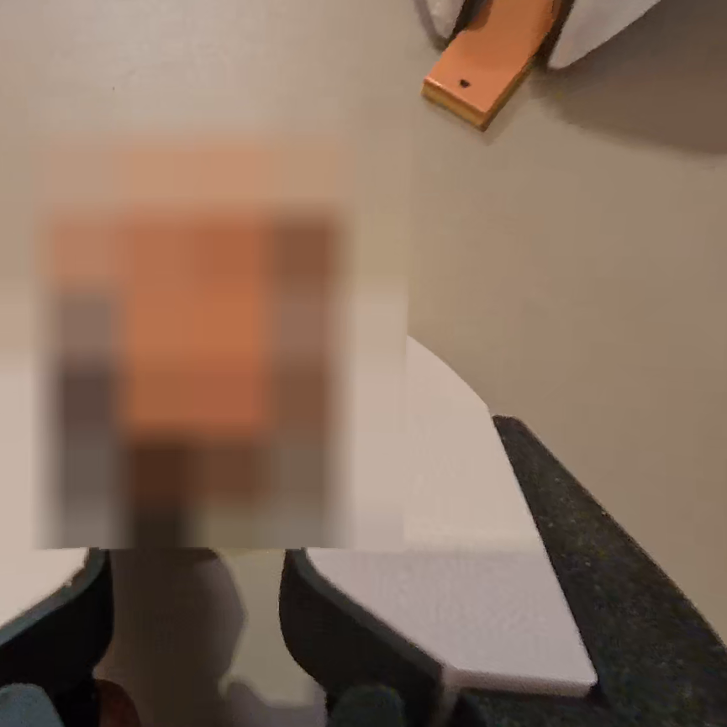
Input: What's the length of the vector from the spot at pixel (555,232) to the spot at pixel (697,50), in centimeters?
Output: about 5.1 centimeters
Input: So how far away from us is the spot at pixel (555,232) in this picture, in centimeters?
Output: about 15.9 centimeters
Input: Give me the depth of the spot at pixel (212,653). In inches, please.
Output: about 5.5 inches
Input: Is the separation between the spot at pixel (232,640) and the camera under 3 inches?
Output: no
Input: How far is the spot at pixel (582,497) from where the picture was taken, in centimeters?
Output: about 9.0 centimeters
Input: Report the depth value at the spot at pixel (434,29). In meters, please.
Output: about 0.166 meters
